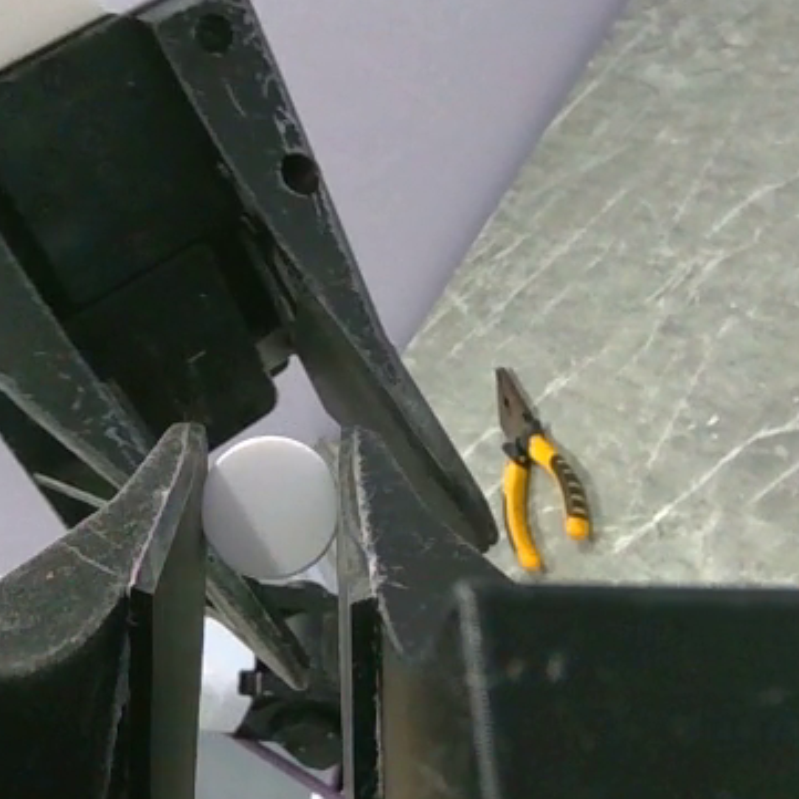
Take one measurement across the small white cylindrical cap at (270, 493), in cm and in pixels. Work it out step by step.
Real span ≈ 1.9 cm
Edges: (270, 437), (270, 578)
Apparent span = 578 − 437 = 141 px
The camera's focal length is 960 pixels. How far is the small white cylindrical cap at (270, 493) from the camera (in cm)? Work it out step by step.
Distance from the camera = focal length × real span / apparent span = 960 × 1.9 / 141 = 12.9 cm
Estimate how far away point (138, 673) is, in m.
0.086
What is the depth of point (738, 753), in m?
0.030
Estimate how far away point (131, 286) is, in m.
0.211
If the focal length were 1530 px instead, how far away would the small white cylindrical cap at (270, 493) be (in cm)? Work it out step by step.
Distance from the camera = focal length × real span / apparent span = 1530 × 1.9 / 141 = 20.6 cm
